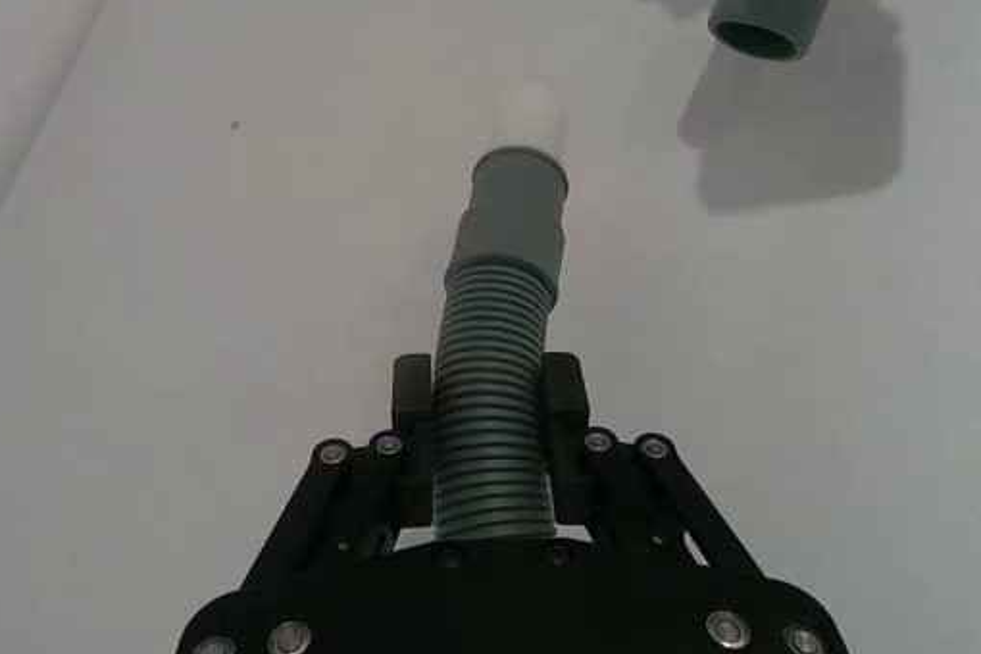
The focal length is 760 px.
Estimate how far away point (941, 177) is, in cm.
21.1
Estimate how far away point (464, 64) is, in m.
0.324
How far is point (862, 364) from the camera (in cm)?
20.1
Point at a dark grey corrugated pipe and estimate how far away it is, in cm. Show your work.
Pixel: (491, 408)
Edge pixels: (438, 341), (543, 344)
Span in the image = √((543 - 438)² + (344 - 341)²) = 105 px
True span ≈ 2.2 cm
Distance from the camera = focal length · true span / span in the image = 760 · 2.2 / 105 = 15.9 cm
